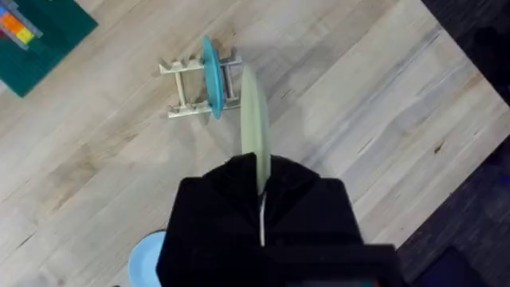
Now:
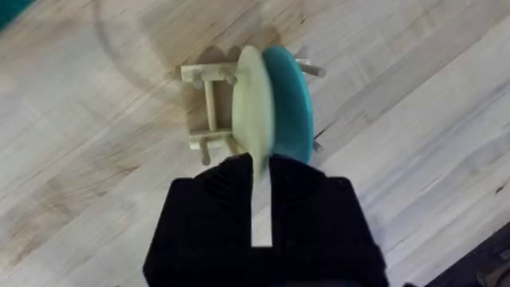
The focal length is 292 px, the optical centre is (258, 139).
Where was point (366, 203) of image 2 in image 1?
[312, 162]
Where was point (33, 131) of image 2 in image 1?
[76, 113]
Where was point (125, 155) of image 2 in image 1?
[129, 126]
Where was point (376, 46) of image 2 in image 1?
[289, 44]
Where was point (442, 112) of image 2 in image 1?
[356, 85]
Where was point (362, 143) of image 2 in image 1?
[296, 112]
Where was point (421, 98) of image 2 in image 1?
[335, 76]
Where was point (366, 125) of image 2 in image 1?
[296, 98]
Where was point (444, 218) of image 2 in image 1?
[391, 178]
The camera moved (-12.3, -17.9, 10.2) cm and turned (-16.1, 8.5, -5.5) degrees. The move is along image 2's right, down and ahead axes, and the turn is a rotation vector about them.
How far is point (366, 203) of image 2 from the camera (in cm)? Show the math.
Match in image 1: (312, 162)
Lens distortion: small
Corrected for the turn = (312, 162) rotated by (16.1, -8.5, 5.5) degrees = (270, 82)
Parallax in y = 82 - 203 = -121 px
Pixels from centre = 82 - 139 = -57 px
Depth = (focal length * move down - pixels from centre * move ahead) / parallax = (292 * (-17.9) - (-57) * 10.2) / (-121) = (-5226.8 - (-581.4)) / (-121) = -4645.4 / (-121) = 38.4 cm
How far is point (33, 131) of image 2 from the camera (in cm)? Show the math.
Match in image 1: (76, 113)
Lens distortion: small
Corrected for the turn = (76, 113) rotated by (16.1, -8.5, 5.5) degrees = (-2, -7)
Parallax in y = -7 - 131 = -138 px
Pixels from centre = -7 - 139 = -146 px
Depth = (focal length * move down - pixels from centre * move ahead) / parallax = (292 * (-17.9) - (-146) * 10.2) / (-138) = (-5226.8 - (-1489.2)) / (-138) = -3737.6 / (-138) = 27.1 cm
